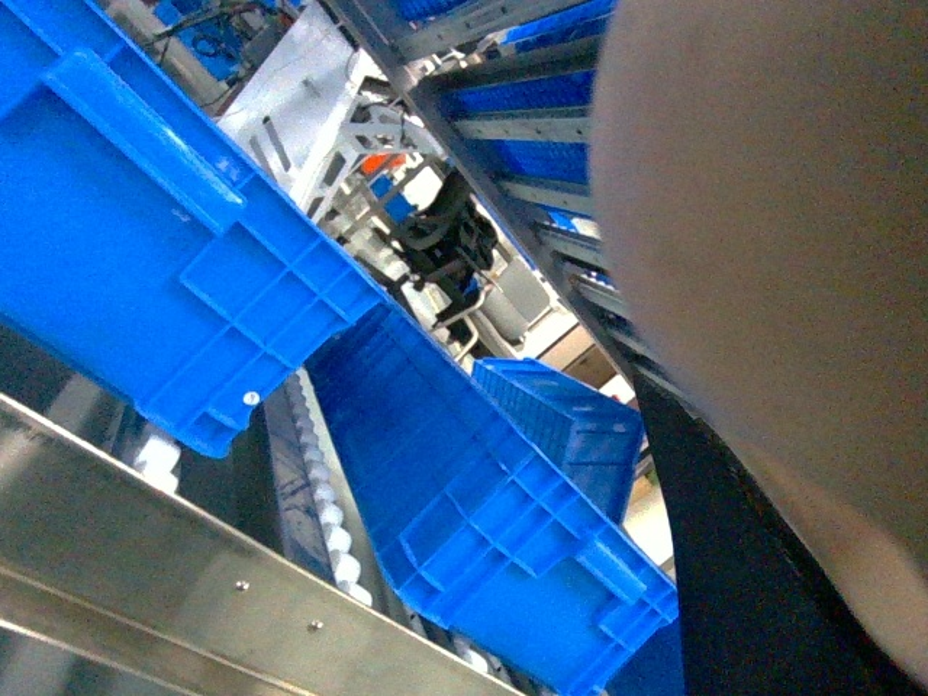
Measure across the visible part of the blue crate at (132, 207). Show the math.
True size: about 16.7 cm
Edges: (13, 327), (214, 127)
Size in the image = sqrt((214 - 13)^2 + (327 - 127)^2) = 284 px
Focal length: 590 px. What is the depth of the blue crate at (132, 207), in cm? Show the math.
Depth = focal length * true size / size in the image = 590 * 16.7 / 284 = 34.7 cm
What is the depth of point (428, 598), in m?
0.514
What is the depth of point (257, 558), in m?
0.324
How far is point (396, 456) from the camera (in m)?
0.624
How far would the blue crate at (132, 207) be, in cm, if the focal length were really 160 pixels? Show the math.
Depth = focal length * true size / size in the image = 160 * 16.7 / 284 = 9.4 cm
